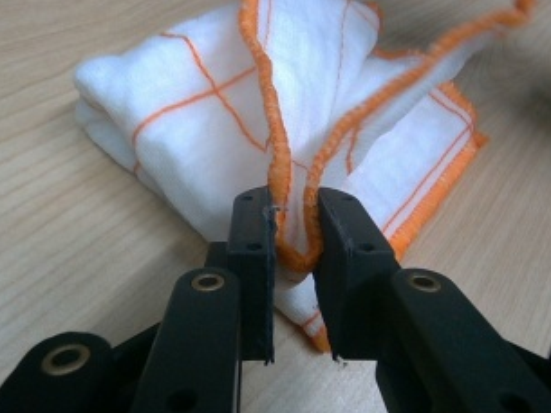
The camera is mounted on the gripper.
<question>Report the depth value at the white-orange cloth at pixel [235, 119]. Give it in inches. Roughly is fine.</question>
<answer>About 5 in</answer>
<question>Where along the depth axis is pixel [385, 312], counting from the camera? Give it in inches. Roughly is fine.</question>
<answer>About 3 in</answer>
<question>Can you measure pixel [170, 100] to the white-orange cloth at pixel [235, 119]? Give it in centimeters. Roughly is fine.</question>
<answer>About 2 cm</answer>
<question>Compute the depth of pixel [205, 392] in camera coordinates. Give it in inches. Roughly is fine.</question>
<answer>About 2 in</answer>
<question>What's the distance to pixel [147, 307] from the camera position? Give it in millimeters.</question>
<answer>About 117 mm</answer>
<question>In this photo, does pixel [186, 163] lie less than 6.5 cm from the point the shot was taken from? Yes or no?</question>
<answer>No</answer>
